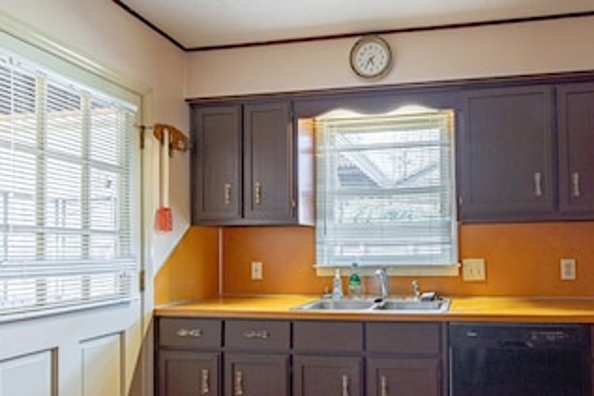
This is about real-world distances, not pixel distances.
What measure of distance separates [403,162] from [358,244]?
589 mm

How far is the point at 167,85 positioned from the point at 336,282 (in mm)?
1491

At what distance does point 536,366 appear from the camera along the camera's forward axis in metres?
1.91

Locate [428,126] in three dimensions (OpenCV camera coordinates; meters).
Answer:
(0.82, -0.43, 2.81)

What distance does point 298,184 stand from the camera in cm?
286

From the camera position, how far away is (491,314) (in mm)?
2029

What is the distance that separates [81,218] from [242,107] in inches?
44.0

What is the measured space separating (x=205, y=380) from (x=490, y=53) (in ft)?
7.64

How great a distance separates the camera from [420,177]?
281cm

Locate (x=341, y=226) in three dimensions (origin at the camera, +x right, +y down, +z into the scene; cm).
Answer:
(31, 19, 299)

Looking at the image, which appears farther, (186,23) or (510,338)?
(186,23)

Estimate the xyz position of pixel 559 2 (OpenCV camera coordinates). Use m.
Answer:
(1.34, -0.99, 2.24)

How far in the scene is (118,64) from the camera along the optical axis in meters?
2.64

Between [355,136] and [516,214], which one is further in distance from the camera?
[355,136]

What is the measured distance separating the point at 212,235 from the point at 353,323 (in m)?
1.33

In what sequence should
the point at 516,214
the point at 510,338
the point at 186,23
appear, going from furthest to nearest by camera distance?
the point at 186,23, the point at 516,214, the point at 510,338

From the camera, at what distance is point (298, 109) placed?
290cm

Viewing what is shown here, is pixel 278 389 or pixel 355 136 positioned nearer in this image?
pixel 278 389

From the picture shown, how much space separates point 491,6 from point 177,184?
2.00 meters

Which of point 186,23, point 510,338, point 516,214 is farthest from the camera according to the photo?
point 186,23

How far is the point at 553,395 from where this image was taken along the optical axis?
1.86m

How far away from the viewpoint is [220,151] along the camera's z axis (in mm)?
3055

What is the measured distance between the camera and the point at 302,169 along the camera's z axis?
290 centimetres
